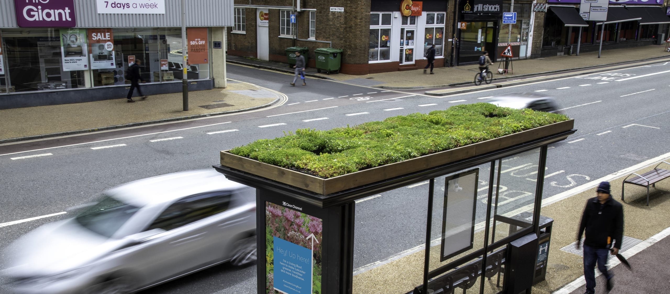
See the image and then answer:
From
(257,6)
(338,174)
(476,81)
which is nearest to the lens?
(338,174)

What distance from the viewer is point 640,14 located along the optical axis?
4900 centimetres

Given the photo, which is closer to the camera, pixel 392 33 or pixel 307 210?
pixel 307 210

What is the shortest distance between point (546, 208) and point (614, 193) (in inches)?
82.3

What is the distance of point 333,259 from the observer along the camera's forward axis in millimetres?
5656

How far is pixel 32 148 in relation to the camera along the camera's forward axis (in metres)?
15.2

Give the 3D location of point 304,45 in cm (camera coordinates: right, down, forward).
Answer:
(-186, -609, 3397)

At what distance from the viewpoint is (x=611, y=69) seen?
36.0 metres

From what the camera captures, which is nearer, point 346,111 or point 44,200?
point 44,200

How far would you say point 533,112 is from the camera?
8.28m

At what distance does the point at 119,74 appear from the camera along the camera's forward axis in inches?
886

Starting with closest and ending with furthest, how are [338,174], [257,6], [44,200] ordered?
[338,174], [44,200], [257,6]

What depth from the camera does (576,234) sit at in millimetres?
9938

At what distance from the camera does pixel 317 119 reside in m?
19.4

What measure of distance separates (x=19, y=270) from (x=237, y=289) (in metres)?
2.74

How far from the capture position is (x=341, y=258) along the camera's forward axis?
18.5 ft

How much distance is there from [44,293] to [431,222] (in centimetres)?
469

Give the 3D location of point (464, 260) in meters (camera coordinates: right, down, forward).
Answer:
(1.60, 1.40, 6.94)

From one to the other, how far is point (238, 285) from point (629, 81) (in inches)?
1129

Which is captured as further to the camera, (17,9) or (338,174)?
(17,9)

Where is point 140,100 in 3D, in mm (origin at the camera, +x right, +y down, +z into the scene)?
(-7713, -1829, 22281)

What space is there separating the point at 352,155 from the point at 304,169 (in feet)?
1.88

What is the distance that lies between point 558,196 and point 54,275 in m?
9.64
